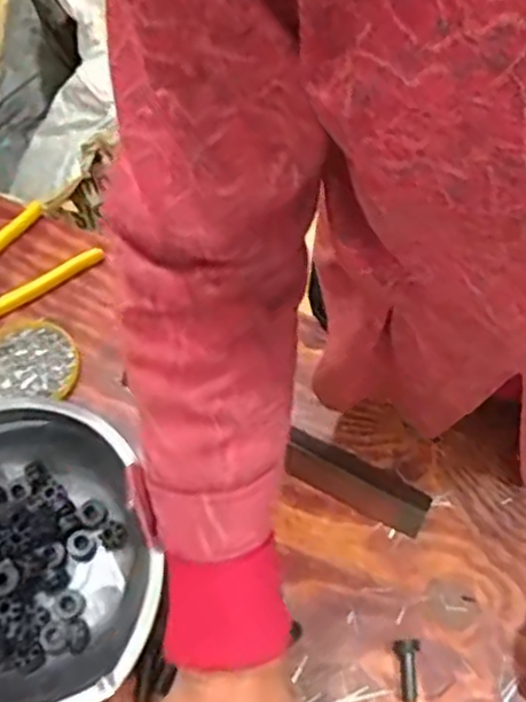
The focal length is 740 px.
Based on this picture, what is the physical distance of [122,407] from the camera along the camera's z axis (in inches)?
24.73

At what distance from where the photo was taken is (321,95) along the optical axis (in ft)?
0.761

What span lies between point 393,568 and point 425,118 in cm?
40.8

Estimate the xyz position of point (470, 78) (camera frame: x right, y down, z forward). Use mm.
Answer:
(56, -74, 190)

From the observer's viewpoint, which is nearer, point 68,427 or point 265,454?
point 265,454

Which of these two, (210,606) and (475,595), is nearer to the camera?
(210,606)

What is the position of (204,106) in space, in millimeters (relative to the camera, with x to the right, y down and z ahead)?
(-20, -89, 266)

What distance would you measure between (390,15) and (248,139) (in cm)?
8.4

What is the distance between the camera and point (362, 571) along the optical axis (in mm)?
545

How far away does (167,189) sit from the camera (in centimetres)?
29.9

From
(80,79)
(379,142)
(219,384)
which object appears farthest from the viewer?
(80,79)

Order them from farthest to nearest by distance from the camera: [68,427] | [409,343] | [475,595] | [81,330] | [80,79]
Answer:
1. [80,79]
2. [81,330]
3. [68,427]
4. [475,595]
5. [409,343]

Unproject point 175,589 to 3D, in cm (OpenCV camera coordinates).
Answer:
(-4.6, 13.1, 43.1)

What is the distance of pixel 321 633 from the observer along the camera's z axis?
1.738ft

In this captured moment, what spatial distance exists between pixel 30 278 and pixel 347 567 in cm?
38.4

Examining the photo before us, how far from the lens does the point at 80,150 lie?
3.019 feet

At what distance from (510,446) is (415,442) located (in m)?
0.077

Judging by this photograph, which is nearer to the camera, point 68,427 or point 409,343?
point 409,343

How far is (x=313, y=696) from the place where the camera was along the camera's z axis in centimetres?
51.2

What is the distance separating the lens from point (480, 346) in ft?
1.211

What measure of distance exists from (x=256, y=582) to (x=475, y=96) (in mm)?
308

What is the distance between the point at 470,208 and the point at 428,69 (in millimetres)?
51

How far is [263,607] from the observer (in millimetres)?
415
